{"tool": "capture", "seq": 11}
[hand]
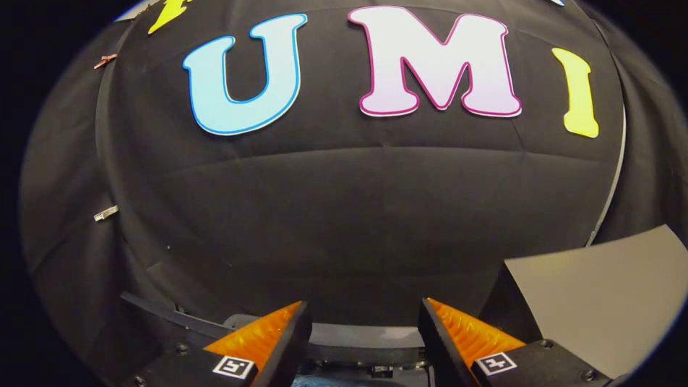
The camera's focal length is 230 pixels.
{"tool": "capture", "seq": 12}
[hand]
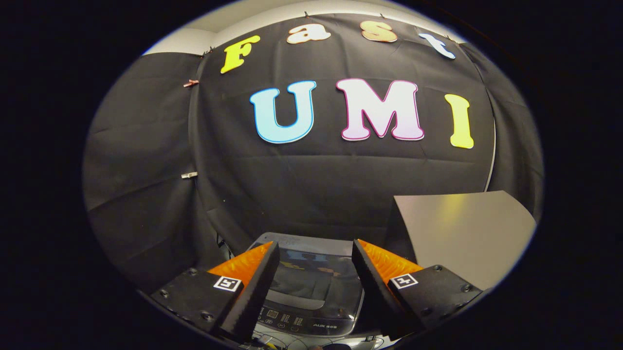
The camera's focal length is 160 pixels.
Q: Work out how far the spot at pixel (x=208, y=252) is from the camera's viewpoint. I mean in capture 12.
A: The spot at pixel (x=208, y=252) sits about 82.3cm away.
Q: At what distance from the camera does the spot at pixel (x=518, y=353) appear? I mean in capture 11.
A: It's roughly 5.0cm from the lens.
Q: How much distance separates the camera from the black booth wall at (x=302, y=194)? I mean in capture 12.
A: The depth is 71.3cm.
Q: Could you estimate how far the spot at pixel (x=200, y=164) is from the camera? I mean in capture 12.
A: That's 76.3cm.
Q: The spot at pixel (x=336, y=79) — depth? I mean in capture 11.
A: Close to 40.5cm.
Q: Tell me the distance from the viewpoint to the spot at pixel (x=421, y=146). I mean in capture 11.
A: The camera is 43.3cm from the spot at pixel (x=421, y=146).
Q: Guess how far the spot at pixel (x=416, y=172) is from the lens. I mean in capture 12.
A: The depth is 56.7cm.
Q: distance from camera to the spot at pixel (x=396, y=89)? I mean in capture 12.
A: Around 48.5cm.
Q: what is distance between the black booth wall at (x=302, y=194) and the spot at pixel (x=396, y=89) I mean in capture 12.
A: Roughly 69.0cm.
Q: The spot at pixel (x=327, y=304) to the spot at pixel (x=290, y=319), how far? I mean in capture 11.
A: Approximately 56.0cm.
